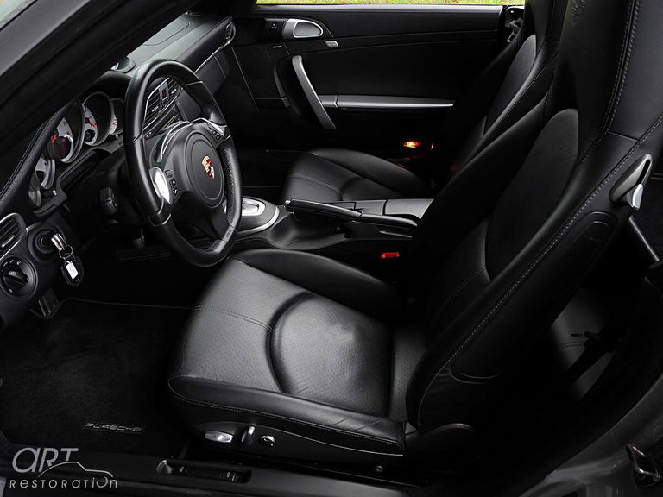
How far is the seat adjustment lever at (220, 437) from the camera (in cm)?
96.5
